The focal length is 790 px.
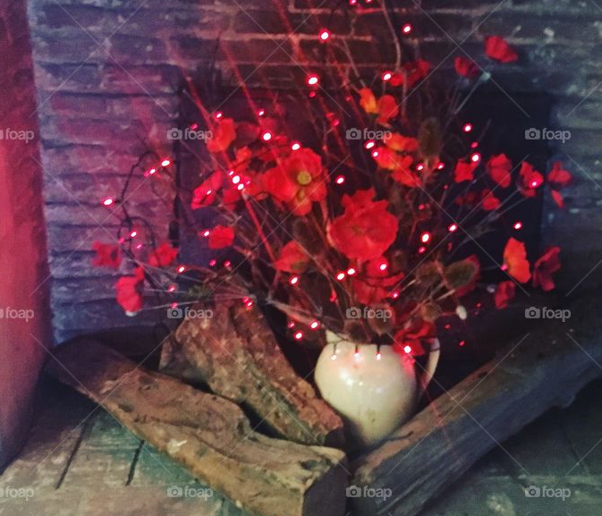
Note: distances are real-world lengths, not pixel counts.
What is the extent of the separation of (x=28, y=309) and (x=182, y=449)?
2.01 ft

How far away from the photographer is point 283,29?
2.06 metres

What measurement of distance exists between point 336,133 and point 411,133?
195 mm

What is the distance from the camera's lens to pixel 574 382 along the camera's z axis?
6.41 ft

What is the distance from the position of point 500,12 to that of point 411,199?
2.08ft

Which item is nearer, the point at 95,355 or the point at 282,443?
the point at 282,443

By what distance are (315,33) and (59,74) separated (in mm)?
669

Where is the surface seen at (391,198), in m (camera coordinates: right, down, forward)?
(0.20, -0.13, 1.76)

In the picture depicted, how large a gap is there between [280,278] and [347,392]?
0.32m

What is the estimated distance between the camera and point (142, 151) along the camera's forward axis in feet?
7.13

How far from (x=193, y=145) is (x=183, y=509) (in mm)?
912

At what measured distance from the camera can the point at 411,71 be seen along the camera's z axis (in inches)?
77.4

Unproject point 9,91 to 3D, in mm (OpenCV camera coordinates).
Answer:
(-690, -395, 1922)

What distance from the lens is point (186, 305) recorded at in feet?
7.05

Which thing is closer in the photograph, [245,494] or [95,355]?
[245,494]

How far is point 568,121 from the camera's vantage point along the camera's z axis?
2135 millimetres

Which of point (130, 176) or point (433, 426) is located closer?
point (433, 426)

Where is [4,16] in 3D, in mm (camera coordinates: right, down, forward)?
(-684, -560, 1874)

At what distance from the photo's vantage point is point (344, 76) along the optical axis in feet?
6.83

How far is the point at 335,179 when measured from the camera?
2.05 m

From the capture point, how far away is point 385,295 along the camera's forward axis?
1.75 meters
